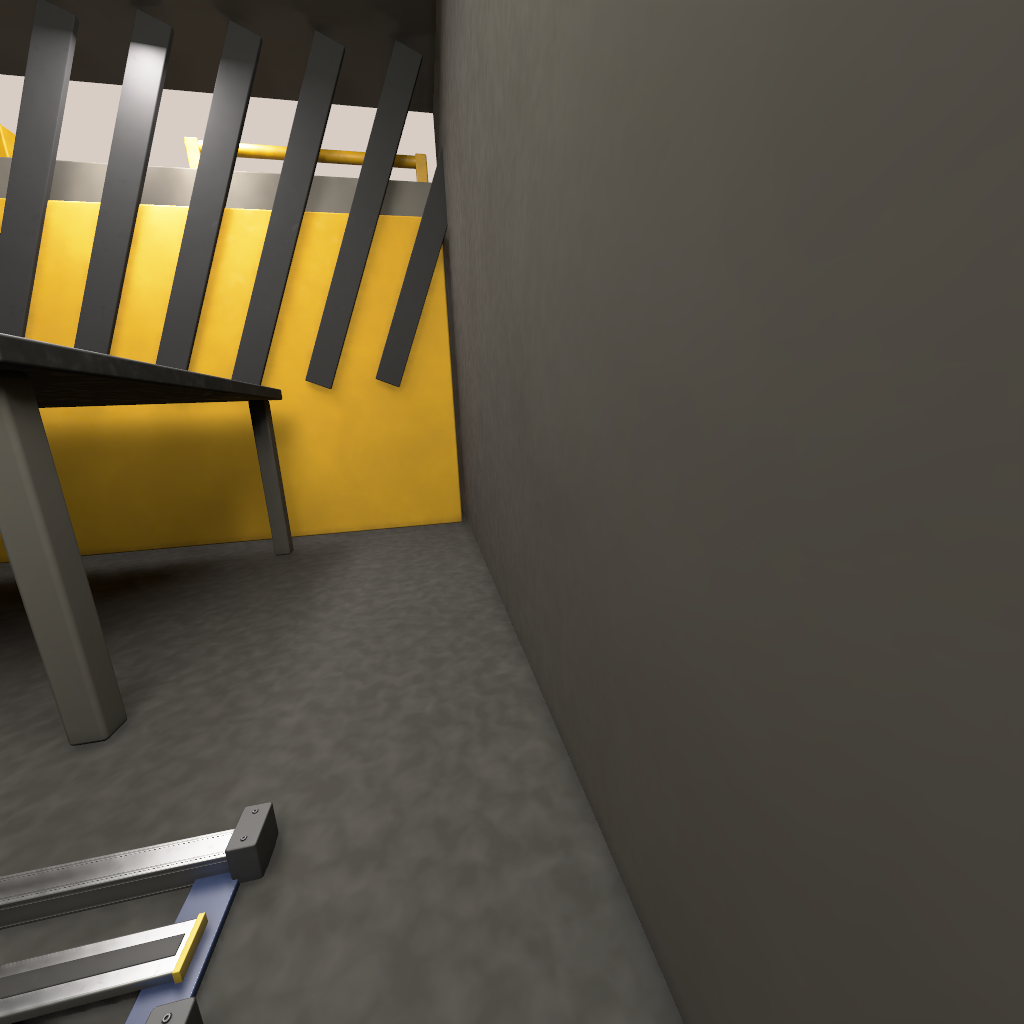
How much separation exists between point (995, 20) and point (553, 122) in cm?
56.6

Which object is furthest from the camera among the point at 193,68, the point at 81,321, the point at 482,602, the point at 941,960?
the point at 193,68

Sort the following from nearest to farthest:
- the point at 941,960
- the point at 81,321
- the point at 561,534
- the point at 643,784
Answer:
the point at 941,960 < the point at 643,784 < the point at 561,534 < the point at 81,321

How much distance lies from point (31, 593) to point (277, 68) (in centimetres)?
273.0

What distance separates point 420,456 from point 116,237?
1.644 m

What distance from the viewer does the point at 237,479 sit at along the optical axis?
2235 millimetres

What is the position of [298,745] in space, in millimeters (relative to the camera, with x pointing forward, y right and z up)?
(833, -422, -461)

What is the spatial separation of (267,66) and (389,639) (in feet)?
9.371

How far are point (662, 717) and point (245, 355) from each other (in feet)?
8.039

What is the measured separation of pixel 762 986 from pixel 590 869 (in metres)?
0.324

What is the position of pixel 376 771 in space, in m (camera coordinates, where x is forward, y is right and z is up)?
(0.764, -0.245, -0.470)

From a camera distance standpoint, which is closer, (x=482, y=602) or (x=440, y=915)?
(x=440, y=915)

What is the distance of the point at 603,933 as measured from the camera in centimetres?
51.3

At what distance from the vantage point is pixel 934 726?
0.184 meters

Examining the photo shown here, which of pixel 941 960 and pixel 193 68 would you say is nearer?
pixel 941 960

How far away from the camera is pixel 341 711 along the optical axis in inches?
36.45

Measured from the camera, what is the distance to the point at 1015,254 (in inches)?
5.79

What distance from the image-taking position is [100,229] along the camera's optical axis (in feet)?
6.201

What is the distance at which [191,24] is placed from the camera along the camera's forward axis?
186.0cm

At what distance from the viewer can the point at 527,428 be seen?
86.3 cm

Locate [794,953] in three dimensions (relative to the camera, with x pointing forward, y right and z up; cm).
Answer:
(27.5, 18.4, -28.7)

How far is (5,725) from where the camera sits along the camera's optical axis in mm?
927

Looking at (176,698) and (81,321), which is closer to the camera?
(176,698)
